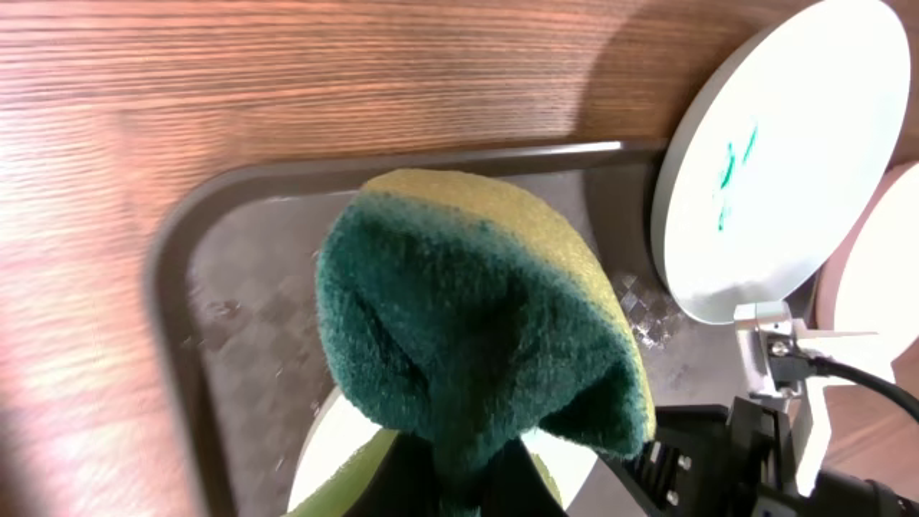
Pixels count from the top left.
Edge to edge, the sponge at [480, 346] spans 4.9 cm.
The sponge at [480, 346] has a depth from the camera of 7.3 cm.
